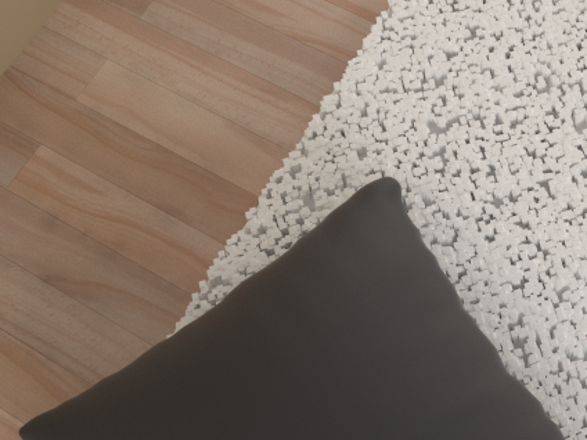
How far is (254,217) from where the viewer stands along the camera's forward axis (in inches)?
72.7

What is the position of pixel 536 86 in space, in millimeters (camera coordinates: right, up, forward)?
(370, 198, 1846)

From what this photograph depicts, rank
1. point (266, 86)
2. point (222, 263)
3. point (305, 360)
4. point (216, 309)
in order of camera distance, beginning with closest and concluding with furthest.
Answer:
point (305, 360) → point (216, 309) → point (222, 263) → point (266, 86)

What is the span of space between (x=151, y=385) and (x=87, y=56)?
25.5 inches

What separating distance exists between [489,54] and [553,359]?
0.48 meters

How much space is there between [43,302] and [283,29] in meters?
0.55

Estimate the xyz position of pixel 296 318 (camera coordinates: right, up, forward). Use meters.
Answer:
(0.01, -0.12, 1.59)

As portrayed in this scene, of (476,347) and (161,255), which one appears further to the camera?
(161,255)

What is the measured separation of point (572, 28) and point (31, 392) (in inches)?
37.4

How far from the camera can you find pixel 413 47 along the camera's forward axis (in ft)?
6.27

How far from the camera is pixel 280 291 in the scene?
1.62 metres

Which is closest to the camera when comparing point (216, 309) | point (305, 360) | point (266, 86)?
point (305, 360)

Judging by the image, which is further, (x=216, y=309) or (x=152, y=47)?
(x=152, y=47)

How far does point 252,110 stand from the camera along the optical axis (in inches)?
76.9

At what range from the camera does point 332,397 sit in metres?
1.53

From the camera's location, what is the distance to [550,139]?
1801 millimetres

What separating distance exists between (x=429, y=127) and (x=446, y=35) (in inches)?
6.0

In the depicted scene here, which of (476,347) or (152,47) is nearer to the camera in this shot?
(476,347)

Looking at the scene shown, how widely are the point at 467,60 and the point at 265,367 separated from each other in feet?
1.95

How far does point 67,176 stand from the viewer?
1.97 m

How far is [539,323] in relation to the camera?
170cm

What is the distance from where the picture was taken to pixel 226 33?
6.61 feet

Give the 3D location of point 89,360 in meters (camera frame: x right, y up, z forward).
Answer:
(-0.28, -0.19, 1.85)
